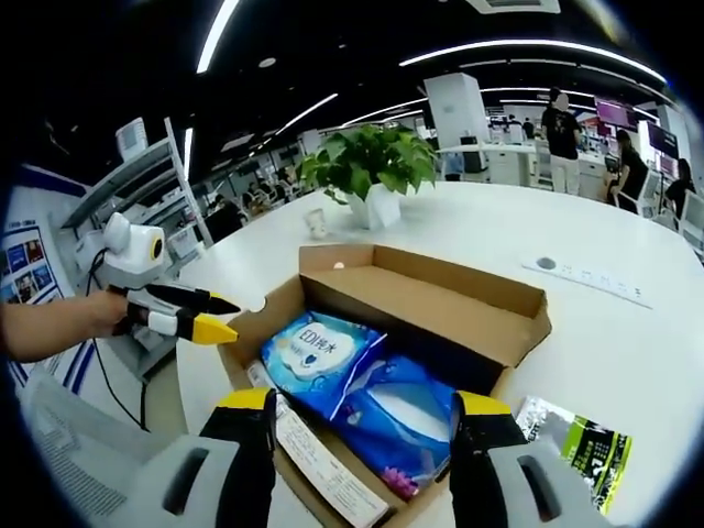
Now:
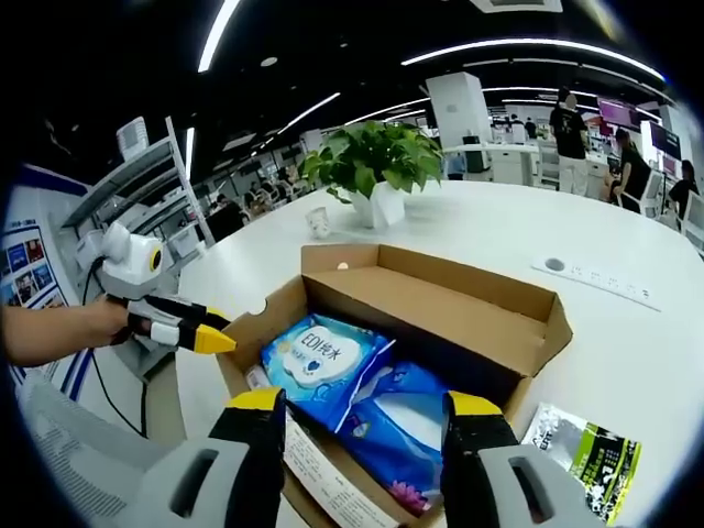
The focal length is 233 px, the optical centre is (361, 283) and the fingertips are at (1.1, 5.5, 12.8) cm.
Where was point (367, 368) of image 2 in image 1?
[360, 360]
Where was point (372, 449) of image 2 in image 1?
[365, 436]
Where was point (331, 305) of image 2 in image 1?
[328, 302]
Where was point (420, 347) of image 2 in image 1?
[411, 341]
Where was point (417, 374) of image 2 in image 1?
[407, 366]
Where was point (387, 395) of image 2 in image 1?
[380, 386]
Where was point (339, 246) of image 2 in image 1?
[335, 247]
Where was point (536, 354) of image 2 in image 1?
[521, 347]
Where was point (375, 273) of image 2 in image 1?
[370, 272]
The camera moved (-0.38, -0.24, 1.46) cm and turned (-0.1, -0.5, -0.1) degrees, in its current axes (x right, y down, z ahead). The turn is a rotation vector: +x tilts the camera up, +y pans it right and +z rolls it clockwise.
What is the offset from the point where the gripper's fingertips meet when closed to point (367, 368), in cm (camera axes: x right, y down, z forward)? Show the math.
In image 1: (360, 360)
Lens distortion: small
Corrected for the turn = (360, 360) rotated by (0.1, 0.5, 0.1) degrees = (362, 360)
Parallax in y = 360 - 368 = -8 px, too small to triangulate
Depth by eye ≈ 18.7 cm
Right of the camera ≈ 0.5 cm
Down from the camera ≈ 7.1 cm
From the fingertips = (right, down, depth) - fingertips = (0.5, 7.1, 18.7) - (1.1, 5.5, 12.8) = (-0.6, 1.6, 5.9) cm
Between the fingers? no
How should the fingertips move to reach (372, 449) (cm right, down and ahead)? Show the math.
In image 1: (365, 436)
Lens distortion: too large to triangulate
Depth by eye ≈ 14.1 cm
Right of the camera ≈ 0.8 cm
Down from the camera ≈ 12.2 cm
From the fingertips = (right, down, depth) - fingertips = (0.8, 12.2, 14.1) - (1.1, 5.5, 12.8) = (-0.3, 6.7, 1.3) cm
Between the fingers? no
